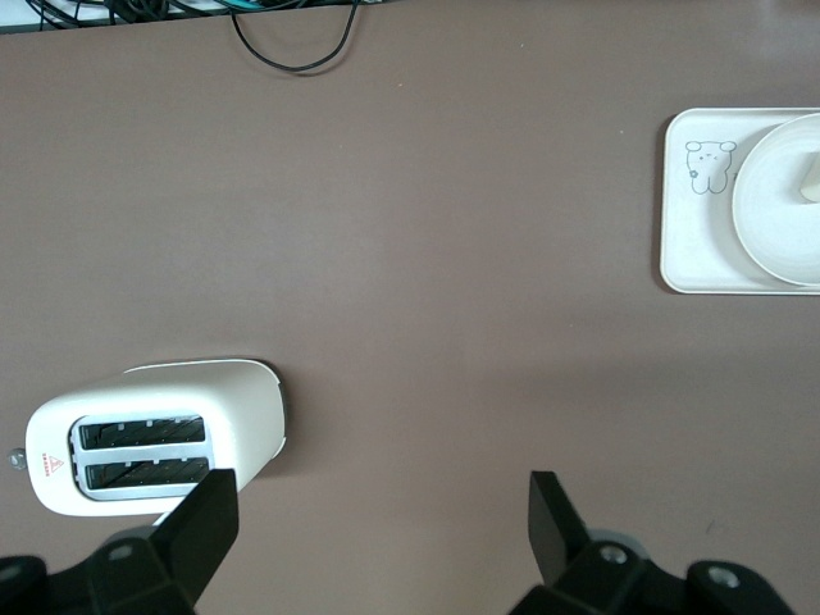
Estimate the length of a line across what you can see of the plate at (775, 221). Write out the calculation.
Real size ≈ 17.4 cm
Edges: (775, 128), (775, 276)
Apparent size = 276 − 128 = 148 px
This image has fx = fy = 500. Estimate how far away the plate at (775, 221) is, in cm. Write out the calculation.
Depth = focal length × real size / apparent size = 500 × 17.4 / 148 = 58.8 cm
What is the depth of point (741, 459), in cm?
62.4
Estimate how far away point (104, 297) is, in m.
0.65
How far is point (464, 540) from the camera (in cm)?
64.9
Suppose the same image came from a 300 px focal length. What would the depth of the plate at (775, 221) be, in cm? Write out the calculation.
Depth = focal length × real size / apparent size = 300 × 17.4 / 148 = 35.3 cm
